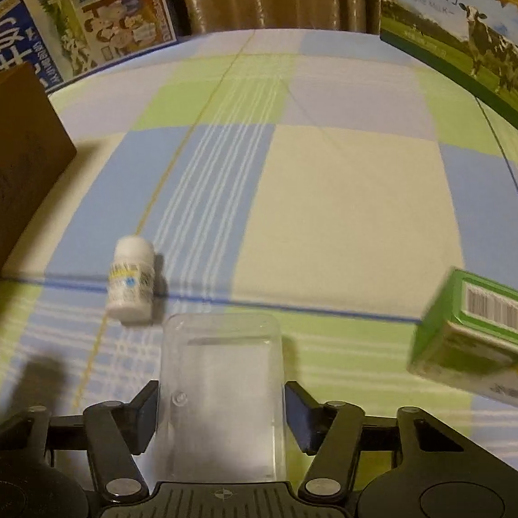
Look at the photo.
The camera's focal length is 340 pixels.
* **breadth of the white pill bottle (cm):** 2.8
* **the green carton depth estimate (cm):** 10.4
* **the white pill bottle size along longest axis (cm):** 5.3
